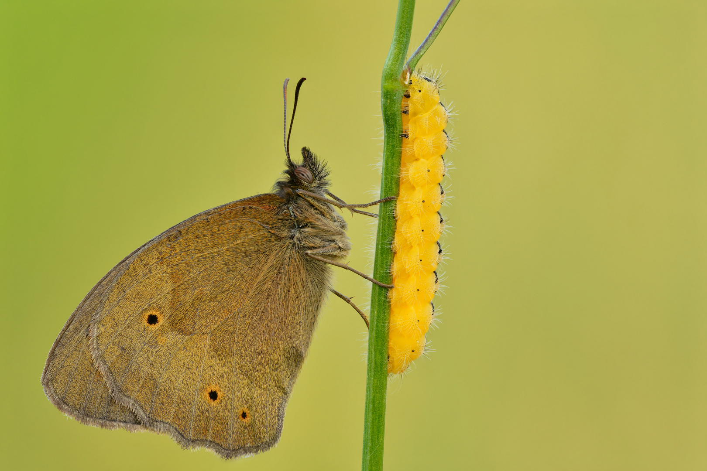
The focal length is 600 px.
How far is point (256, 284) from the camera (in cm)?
4.7
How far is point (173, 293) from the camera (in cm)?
4.6
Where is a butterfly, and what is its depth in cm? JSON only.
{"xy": [208, 319], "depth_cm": 4.6}
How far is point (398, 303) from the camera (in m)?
0.037
